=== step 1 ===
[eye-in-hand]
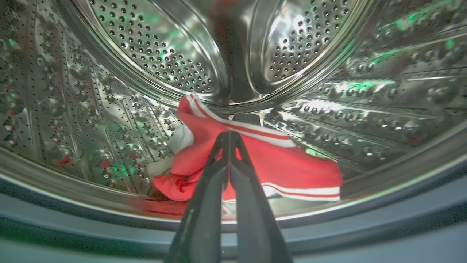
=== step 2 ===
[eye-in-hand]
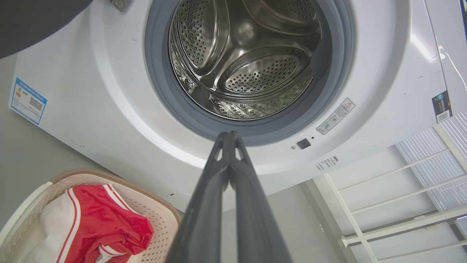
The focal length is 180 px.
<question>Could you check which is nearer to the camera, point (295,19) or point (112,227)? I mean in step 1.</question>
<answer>Point (112,227)</answer>
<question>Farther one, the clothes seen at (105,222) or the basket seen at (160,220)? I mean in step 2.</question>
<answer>The basket</answer>
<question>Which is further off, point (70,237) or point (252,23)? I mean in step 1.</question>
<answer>Point (252,23)</answer>
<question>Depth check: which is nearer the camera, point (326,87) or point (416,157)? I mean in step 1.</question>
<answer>Point (416,157)</answer>
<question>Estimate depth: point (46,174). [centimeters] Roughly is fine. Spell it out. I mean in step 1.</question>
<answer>Fourteen centimetres</answer>
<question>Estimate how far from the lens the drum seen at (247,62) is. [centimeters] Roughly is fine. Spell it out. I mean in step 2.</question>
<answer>Sixty-nine centimetres</answer>
